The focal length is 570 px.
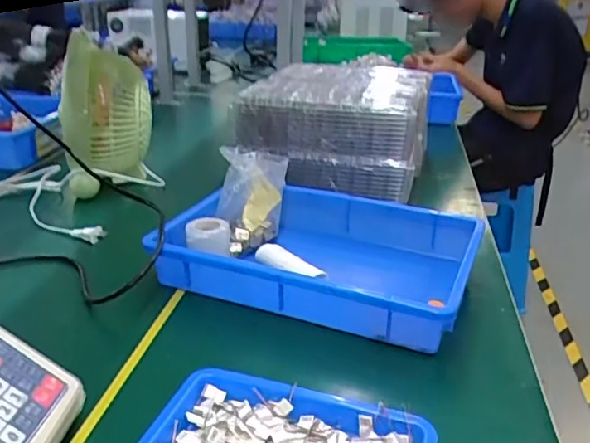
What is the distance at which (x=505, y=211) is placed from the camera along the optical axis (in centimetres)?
190.7

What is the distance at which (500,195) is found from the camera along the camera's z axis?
6.064ft

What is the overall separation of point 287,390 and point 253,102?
0.547m

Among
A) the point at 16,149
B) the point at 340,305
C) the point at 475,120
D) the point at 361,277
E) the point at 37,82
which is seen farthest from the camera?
the point at 475,120

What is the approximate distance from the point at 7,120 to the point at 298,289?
0.885 meters

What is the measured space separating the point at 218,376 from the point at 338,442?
0.124 meters

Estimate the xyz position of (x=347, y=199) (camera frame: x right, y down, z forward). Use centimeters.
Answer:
(7.4, -3.1, 80.0)

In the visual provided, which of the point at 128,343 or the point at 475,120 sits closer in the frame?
the point at 128,343

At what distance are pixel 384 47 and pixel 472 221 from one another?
1.578 m

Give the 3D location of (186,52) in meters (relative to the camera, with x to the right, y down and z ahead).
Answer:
(-0.339, -0.525, 1.778)

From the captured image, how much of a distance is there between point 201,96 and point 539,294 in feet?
4.671

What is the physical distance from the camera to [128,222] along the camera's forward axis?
908 mm

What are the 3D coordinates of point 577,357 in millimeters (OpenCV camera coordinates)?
(897, 431, 1817)

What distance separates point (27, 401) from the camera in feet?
1.460

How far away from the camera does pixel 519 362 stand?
570mm

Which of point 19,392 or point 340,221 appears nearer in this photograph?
point 19,392

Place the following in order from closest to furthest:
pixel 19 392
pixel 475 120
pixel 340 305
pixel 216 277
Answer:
1. pixel 19 392
2. pixel 340 305
3. pixel 216 277
4. pixel 475 120

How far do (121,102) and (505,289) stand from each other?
64.5 centimetres

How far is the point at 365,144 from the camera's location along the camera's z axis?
905mm

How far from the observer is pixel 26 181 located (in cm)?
96.9

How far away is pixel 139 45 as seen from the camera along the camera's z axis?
68.81 inches

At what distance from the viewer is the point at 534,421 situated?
502mm

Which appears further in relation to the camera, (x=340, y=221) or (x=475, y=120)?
(x=475, y=120)
